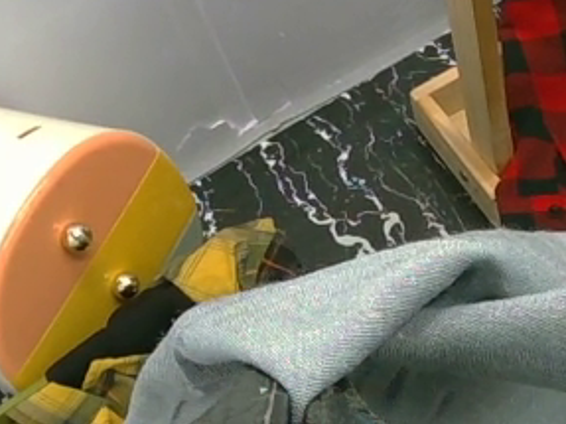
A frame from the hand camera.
(1) Less than 10 inches between the lens and the shirt located at 480,310?
Solution: yes
(2) Depth to point 10,282, please. Use inches.
Solution: 21.3
(3) For the log: distance between point 10,282 and the shirt located at 480,310? Use inches.
Solution: 18.4
(4) What is the depth value of point 511,369? Use inches.
Solution: 5.3
(5) Point 6,6 is how far from point 133,10? Use inches.
Solution: 4.4
(6) What is the direct line distance between point 511,369 and point 389,371? Use inches.
Solution: 0.9
(7) Which is the closer of the two, point 267,81 or point 6,6?
Solution: point 6,6
